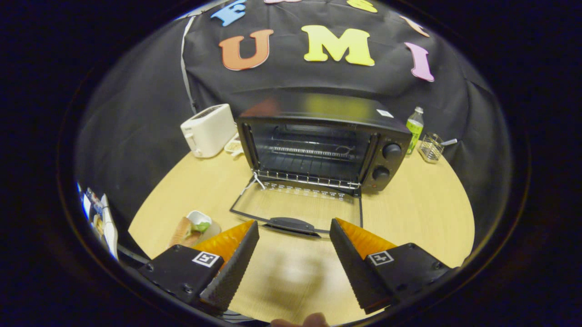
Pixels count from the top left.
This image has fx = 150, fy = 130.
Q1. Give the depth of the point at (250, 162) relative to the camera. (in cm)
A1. 34.7 centimeters

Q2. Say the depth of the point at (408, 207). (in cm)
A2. 27.7 centimeters

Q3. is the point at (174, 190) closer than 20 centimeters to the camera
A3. No

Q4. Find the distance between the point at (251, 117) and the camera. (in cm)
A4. 25.7 centimeters

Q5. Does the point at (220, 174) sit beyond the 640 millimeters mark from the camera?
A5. No

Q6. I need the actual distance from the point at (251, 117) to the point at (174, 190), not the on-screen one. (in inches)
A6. 14.9 inches

